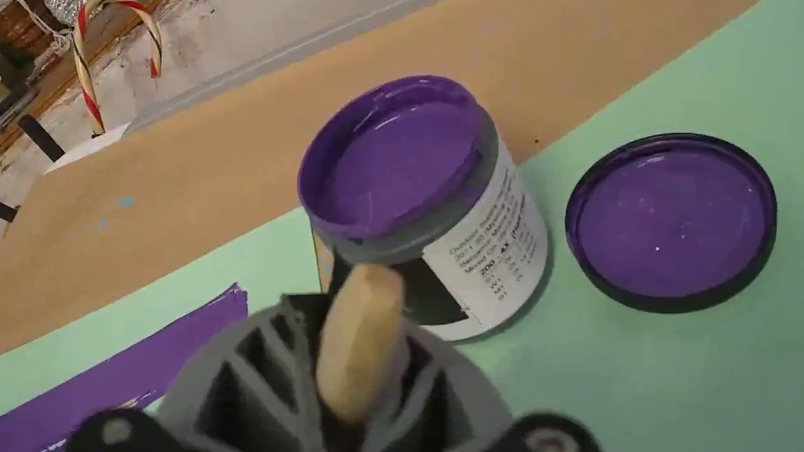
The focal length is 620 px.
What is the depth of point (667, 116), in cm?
25.2
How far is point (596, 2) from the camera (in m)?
0.326
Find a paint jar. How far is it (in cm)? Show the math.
Pixel: (408, 180)
Opposite edges: (357, 98), (481, 334)
Span in pixels = √((481 - 357)² + (334 - 98)²) = 267 px
Real span ≈ 9.9 cm
Depth = focal length × real span / span in pixels = 620 × 9.9 / 267 = 23.0 cm
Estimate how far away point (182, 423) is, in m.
0.081
